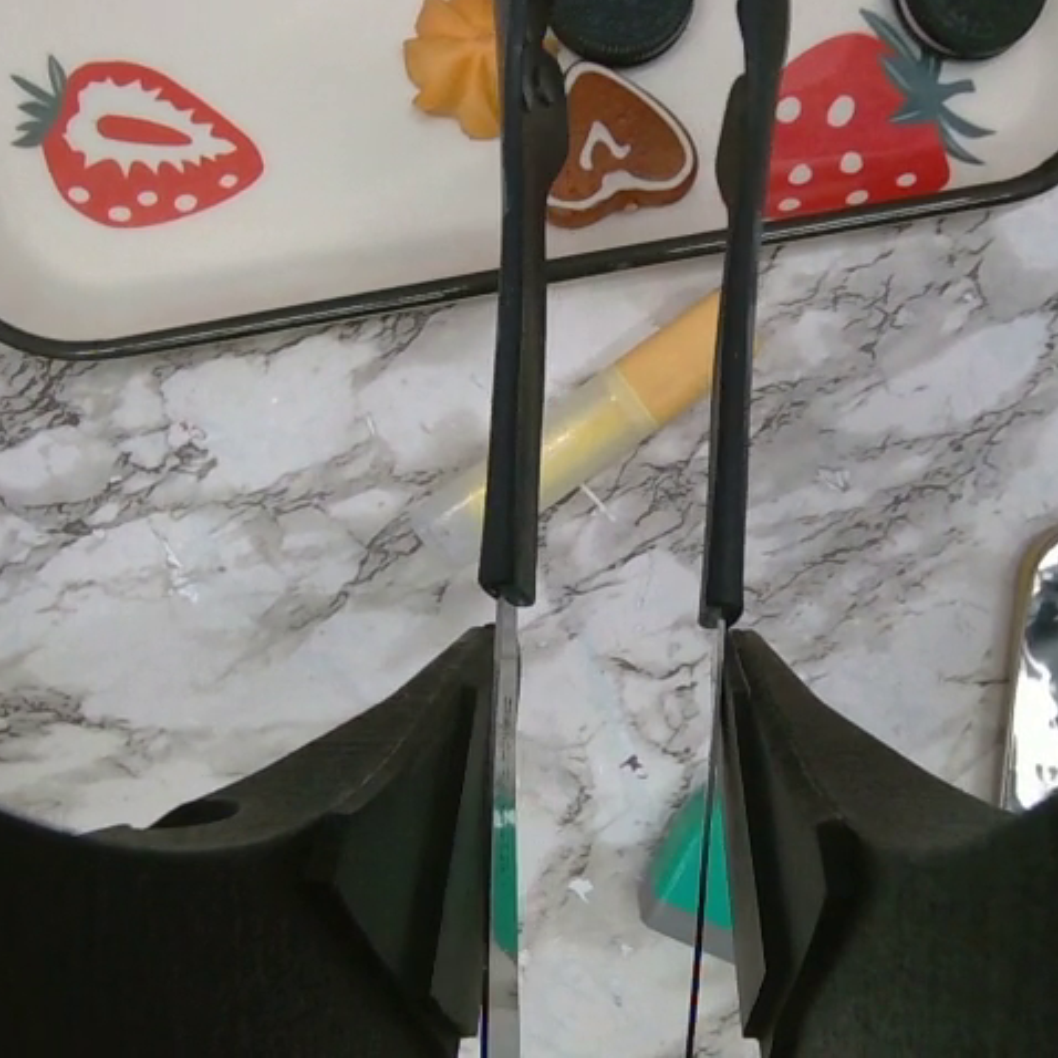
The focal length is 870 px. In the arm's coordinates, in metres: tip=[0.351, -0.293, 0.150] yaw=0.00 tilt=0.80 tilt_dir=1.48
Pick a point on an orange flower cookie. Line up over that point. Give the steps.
Orange flower cookie: at (452, 56)
Where the gripper would land: (594, 564)
Offset right in the image ≈ -0.041 m
Offset up in the image ≈ 0.147 m
Image right, in the arm's axes = (cos(yaw), sin(yaw)) = (cos(0.00), sin(0.00)) = (1.000, 0.000)
Image up, in the arm's axes = (-sin(yaw), cos(yaw)) = (0.000, 1.000)
Move = offset right × image right + offset up × image up = -0.041 × (1.000, 0.000) + 0.147 × (0.000, 1.000) = (-0.041, 0.147) m
Goal = tip + move = (0.351, -0.293) + (-0.041, 0.147) = (0.310, -0.146) m
Length of the move = √((-0.041)² + 0.147²) = 0.153 m
Lined up before the move (within 0.02 m)? 0.153 ≥ 0.02, so no
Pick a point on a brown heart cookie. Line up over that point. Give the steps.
Brown heart cookie: at (629, 149)
Where the gripper would land: (594, 564)
Offset right in the image ≈ 0.010 m
Offset up in the image ≈ 0.123 m
Image right, in the arm's axes = (cos(yaw), sin(yaw)) = (cos(0.00), sin(0.00)) = (1.000, 0.000)
Image up, in the arm's axes = (-sin(yaw), cos(yaw)) = (0.000, 1.000)
Move = offset right × image right + offset up × image up = 0.010 × (1.000, 0.000) + 0.123 × (0.000, 1.000) = (0.010, 0.123) m
Goal = tip + move = (0.351, -0.293) + (0.010, 0.123) = (0.361, -0.170) m
Length of the move = √(0.010² + 0.123²) = 0.123 m
Lined up before the move (within 0.02 m)? 0.123 ≥ 0.02, so no
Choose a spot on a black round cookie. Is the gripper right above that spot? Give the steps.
Black round cookie: at (992, 34)
Where the gripper would land: (594, 564)
Offset right in the image ≈ 0.117 m
Offset up in the image ≈ 0.160 m
Image right, in the arm's axes = (cos(yaw), sin(yaw)) = (cos(0.00), sin(0.00)) = (1.000, 0.000)
Image up, in the arm's axes = (-sin(yaw), cos(yaw)) = (0.000, 1.000)
Move = offset right × image right + offset up × image up = 0.117 × (1.000, 0.000) + 0.160 × (0.000, 1.000) = (0.117, 0.160) m
Goal = tip + move = (0.351, -0.293) + (0.117, 0.160) = (0.468, -0.133) m
Length of the move = √(0.117² + 0.160²) = 0.198 m
Lined up (within 0.02 m)? 0.198 ≥ 0.02, so no
